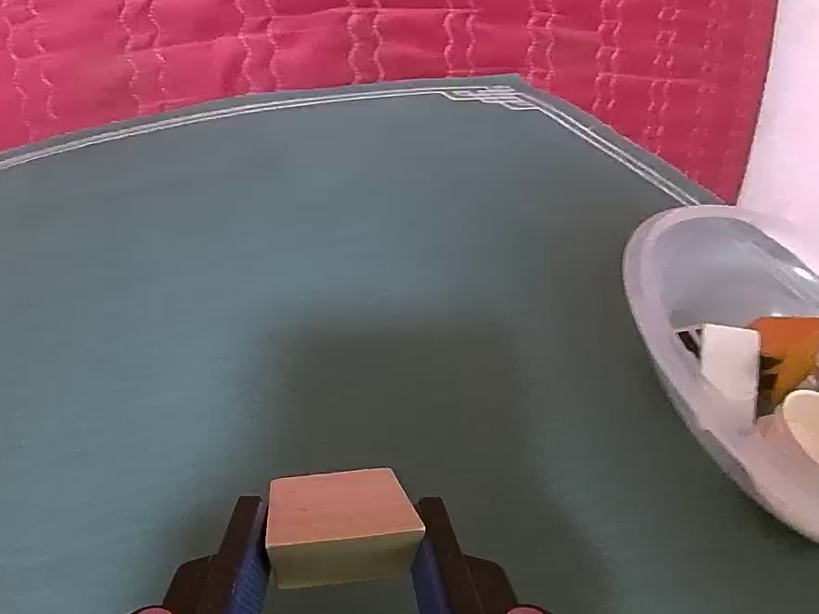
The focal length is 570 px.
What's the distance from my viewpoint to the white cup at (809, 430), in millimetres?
160 mm.
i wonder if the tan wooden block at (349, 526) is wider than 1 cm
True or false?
True.
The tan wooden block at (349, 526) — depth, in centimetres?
11 cm.
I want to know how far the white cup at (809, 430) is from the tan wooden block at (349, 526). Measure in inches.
7 in.
